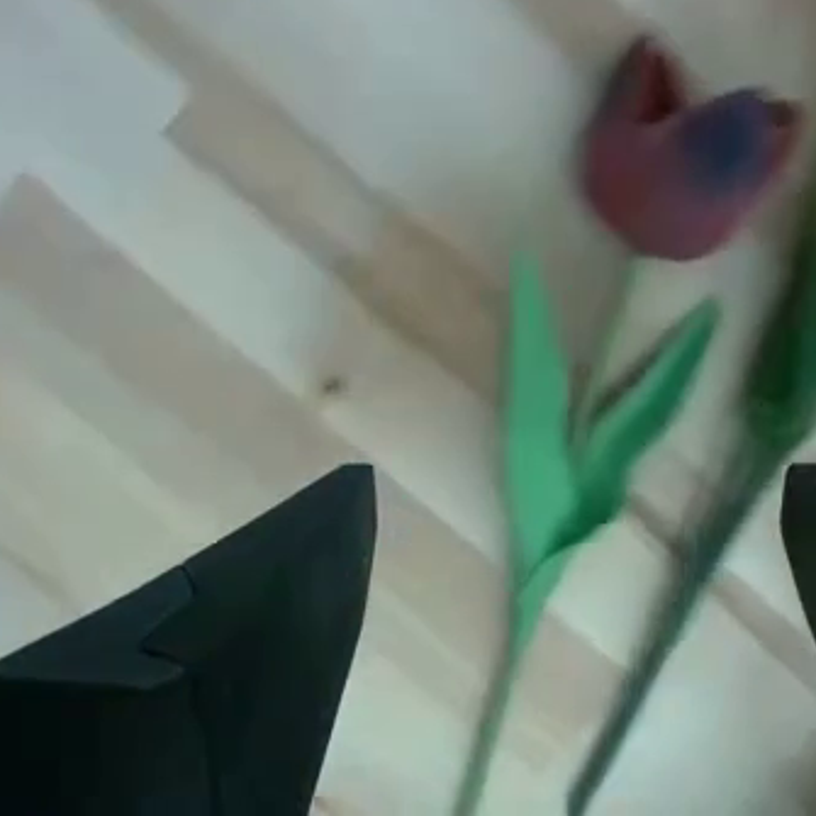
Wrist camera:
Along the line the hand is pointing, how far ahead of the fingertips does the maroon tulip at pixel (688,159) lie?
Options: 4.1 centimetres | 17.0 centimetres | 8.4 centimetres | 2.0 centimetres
8.4 centimetres

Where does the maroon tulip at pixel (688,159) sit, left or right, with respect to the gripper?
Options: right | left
right

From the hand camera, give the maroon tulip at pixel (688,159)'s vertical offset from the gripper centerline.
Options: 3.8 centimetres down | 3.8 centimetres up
3.8 centimetres up

